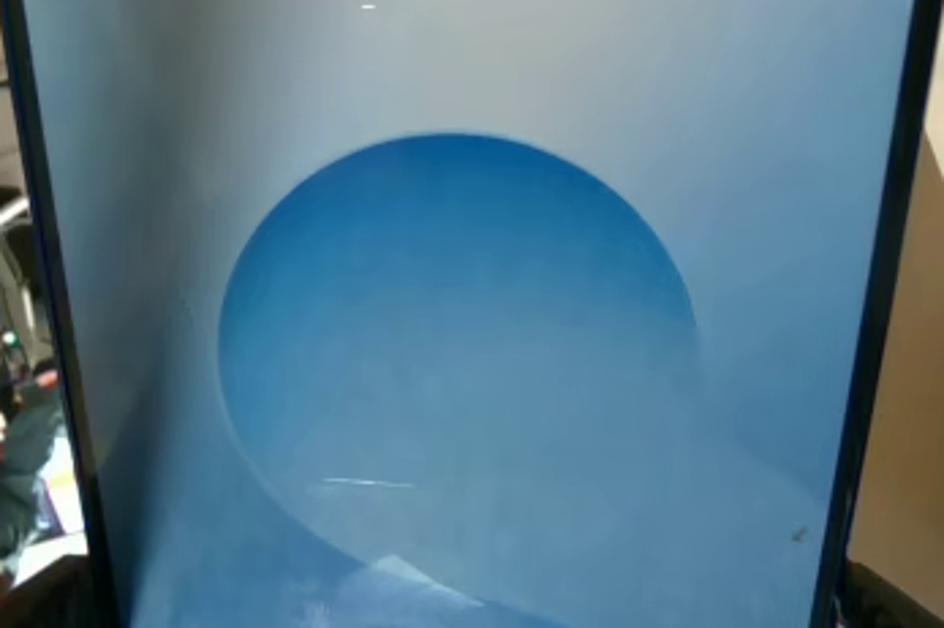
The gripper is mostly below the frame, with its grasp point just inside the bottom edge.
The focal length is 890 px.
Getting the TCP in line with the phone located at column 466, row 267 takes 0 centimetres right and 4 centimetres up.
